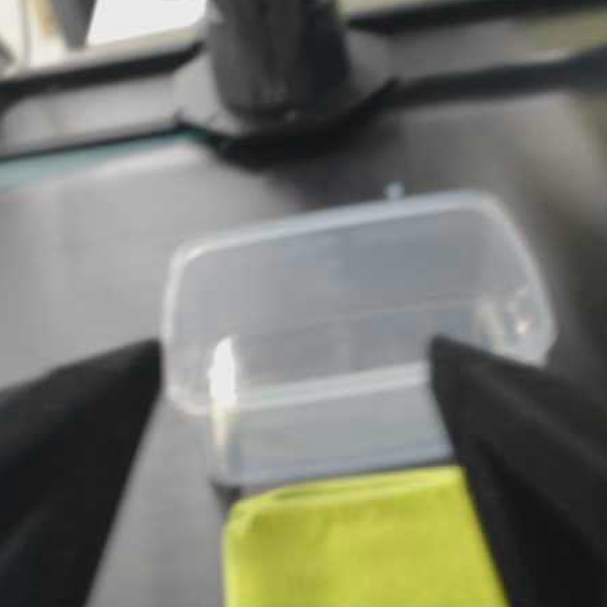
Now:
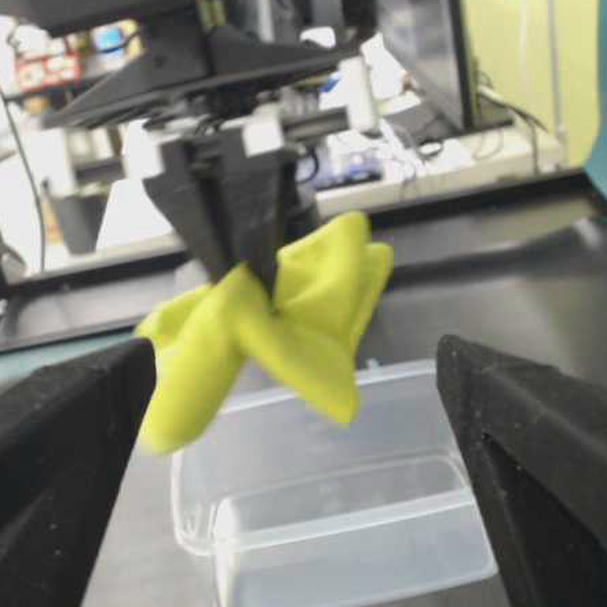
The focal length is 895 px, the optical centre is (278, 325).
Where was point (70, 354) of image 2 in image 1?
[60, 168]
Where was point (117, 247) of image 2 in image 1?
[107, 43]
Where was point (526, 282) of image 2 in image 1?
[573, 101]
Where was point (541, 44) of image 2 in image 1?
out of view
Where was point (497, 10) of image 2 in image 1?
out of view
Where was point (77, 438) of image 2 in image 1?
on the gripper
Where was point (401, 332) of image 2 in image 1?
[427, 154]
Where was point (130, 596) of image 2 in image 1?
hidden
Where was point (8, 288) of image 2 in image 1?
out of view
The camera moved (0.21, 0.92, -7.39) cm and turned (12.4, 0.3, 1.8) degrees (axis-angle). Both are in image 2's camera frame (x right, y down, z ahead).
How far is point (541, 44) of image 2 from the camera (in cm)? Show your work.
In image 1: out of view, so can't triangulate
Depth ≈ 255.2 cm
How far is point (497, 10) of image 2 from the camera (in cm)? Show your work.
In image 1: out of view, so can't triangulate
Depth ≈ 250.7 cm
